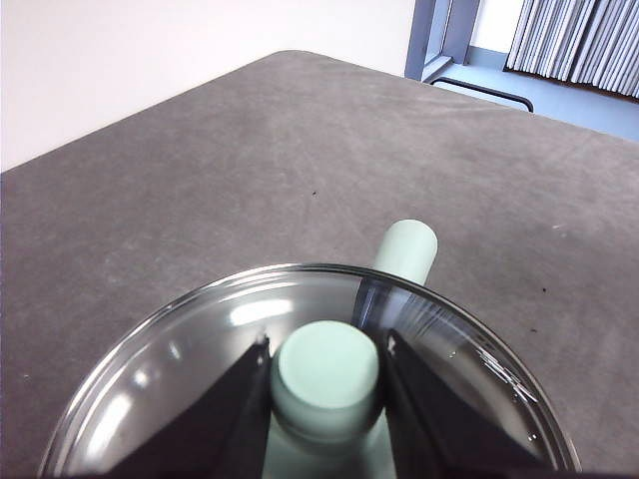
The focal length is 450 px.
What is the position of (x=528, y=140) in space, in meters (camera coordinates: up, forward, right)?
(0.136, 0.618, 0.273)

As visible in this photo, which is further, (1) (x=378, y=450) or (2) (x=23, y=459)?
(2) (x=23, y=459)

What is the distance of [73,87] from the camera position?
52.0 cm

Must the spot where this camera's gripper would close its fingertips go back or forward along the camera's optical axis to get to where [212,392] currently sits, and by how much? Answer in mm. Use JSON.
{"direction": "back", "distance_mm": 33}

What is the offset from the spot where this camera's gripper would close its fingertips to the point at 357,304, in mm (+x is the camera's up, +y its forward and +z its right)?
(2, 68, 12)

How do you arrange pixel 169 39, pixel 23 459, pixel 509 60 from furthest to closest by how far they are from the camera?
pixel 509 60, pixel 169 39, pixel 23 459

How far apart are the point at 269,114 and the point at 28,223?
12.76 inches

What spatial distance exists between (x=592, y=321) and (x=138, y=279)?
37.9 centimetres

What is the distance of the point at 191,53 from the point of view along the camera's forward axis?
64.6 cm

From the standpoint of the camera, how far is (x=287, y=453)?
116 mm

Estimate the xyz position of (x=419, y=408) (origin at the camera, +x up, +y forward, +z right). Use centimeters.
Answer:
(-3.1, 8.3, 1.7)

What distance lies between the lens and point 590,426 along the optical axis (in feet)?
1.007

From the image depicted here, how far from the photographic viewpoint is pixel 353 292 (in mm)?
192

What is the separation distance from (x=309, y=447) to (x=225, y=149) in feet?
1.578

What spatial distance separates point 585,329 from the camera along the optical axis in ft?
1.220

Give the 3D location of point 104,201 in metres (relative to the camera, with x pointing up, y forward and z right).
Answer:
(0.039, 0.458, -0.224)

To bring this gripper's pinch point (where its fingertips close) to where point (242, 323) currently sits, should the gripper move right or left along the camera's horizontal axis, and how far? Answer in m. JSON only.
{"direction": "left", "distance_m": 0.035}

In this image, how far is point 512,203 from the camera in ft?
1.647

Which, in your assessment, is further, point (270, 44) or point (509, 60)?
point (509, 60)

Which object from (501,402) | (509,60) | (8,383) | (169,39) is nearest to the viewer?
(501,402)

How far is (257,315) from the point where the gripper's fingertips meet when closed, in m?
0.067

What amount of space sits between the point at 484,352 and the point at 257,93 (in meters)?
0.592

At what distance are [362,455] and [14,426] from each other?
0.268 meters

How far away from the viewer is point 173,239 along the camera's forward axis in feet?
1.381

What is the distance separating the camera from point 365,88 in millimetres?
717

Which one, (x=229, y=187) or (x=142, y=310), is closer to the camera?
(x=142, y=310)

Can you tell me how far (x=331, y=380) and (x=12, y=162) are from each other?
527 mm
